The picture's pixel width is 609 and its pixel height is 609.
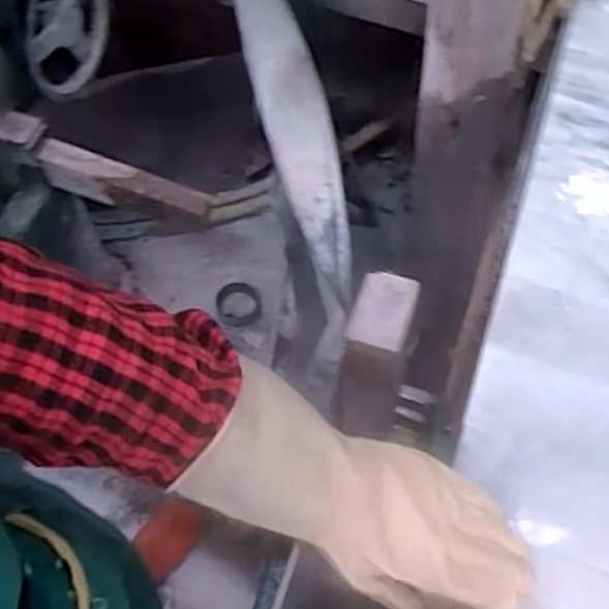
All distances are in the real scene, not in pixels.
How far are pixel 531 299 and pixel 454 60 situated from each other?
0.341 m

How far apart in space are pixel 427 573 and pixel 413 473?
0.226ft

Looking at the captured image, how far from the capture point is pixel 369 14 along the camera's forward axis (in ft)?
3.356

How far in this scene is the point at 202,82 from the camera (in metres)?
1.606

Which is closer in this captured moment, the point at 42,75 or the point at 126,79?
the point at 42,75

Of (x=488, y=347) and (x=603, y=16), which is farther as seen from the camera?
(x=603, y=16)

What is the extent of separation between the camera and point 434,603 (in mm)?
504

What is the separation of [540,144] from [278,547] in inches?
32.23

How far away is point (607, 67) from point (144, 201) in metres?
0.636

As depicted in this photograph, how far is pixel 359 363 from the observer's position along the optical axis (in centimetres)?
64.4

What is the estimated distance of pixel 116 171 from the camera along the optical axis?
3.410 feet

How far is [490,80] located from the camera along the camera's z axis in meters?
0.839

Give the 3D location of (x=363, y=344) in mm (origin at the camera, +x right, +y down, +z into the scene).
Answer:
(53, 36, 631)

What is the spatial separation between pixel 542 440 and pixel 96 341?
0.380 meters

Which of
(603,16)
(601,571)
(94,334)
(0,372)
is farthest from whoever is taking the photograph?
(603,16)

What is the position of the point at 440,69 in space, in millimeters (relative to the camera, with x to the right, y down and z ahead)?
(164, -281, 846)

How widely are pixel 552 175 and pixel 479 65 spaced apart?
0.211 metres

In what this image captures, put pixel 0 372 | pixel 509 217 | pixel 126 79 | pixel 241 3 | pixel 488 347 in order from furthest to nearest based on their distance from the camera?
1. pixel 126 79
2. pixel 241 3
3. pixel 509 217
4. pixel 488 347
5. pixel 0 372

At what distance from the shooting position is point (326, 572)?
3.974ft

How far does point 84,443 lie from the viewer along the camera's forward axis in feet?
1.140

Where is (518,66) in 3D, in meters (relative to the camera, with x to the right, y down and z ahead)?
(0.254, -0.281, 0.829)

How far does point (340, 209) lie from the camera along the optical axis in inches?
30.57
